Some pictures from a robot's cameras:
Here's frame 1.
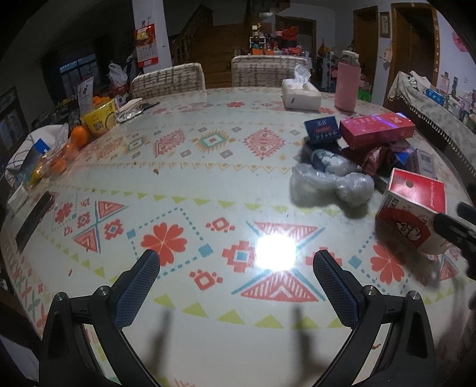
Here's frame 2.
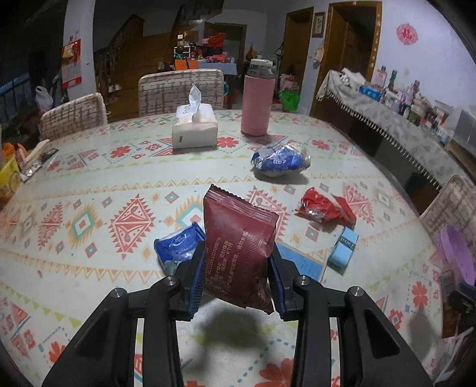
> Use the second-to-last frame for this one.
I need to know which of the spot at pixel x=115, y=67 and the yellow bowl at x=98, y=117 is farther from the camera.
the spot at pixel x=115, y=67
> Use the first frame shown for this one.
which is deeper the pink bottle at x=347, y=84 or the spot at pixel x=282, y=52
the spot at pixel x=282, y=52
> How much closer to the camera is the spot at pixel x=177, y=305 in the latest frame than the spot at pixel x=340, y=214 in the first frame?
12.7 centimeters
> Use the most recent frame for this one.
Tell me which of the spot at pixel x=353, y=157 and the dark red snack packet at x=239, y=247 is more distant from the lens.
the spot at pixel x=353, y=157
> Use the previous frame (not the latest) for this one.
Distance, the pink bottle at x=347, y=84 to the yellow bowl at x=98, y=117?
roughly 75.8 centimeters
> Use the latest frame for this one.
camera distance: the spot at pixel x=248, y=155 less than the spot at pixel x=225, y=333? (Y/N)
N
